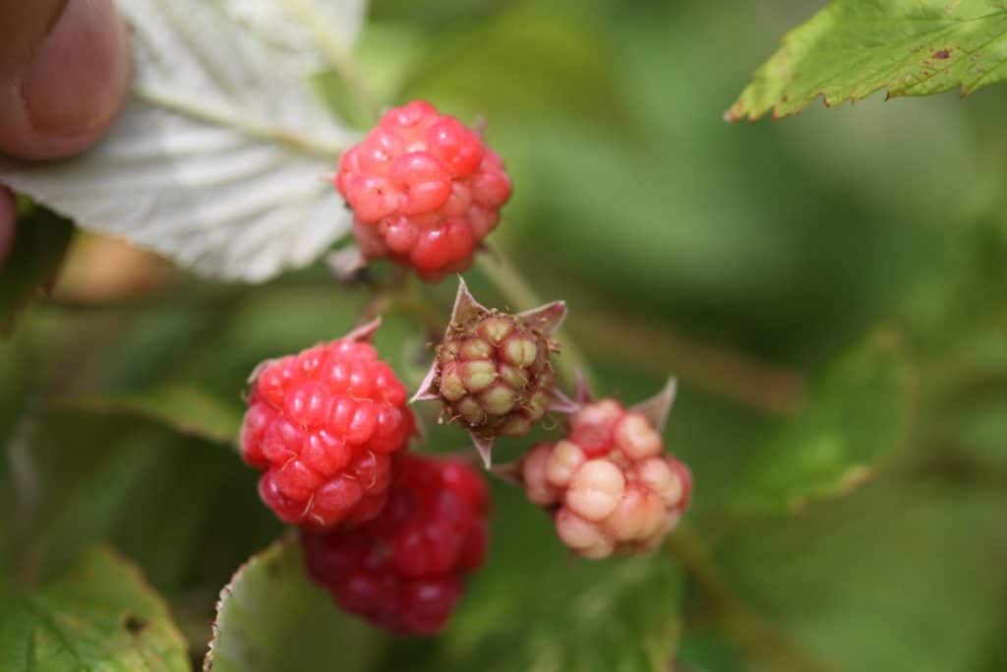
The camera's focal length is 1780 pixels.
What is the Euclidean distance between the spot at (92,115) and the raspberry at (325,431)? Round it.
approximately 4 cm
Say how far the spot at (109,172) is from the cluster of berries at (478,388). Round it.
approximately 5 cm
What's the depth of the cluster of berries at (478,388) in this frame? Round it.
approximately 14 cm
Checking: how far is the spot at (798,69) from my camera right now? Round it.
approximately 15 cm
